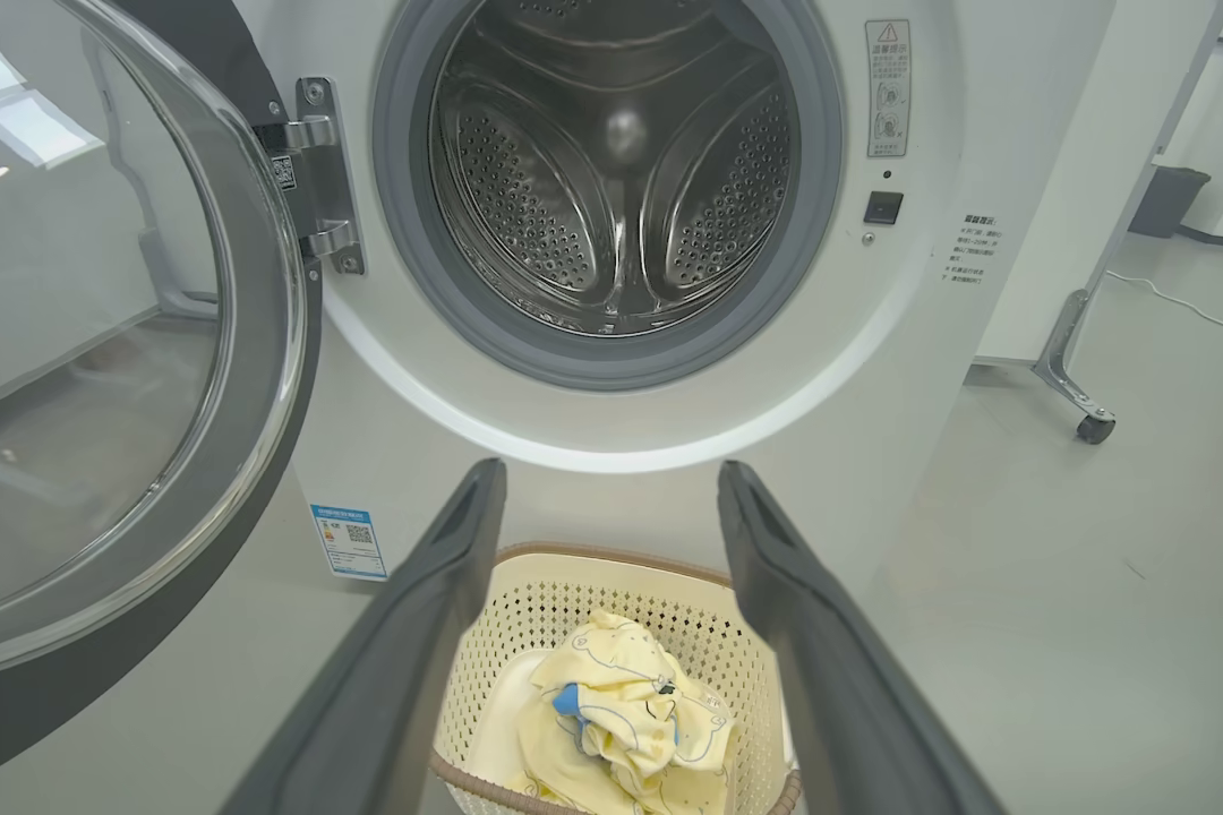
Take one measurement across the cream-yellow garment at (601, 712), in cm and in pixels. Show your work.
Physical size ≈ 17.3 cm
Opposite edges: (529, 705), (733, 726)
Apparent size = √((733 - 529)² + (726 - 705)²) = 205 px
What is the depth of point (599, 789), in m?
0.424
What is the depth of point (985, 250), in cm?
36.8
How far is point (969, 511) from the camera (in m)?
0.812
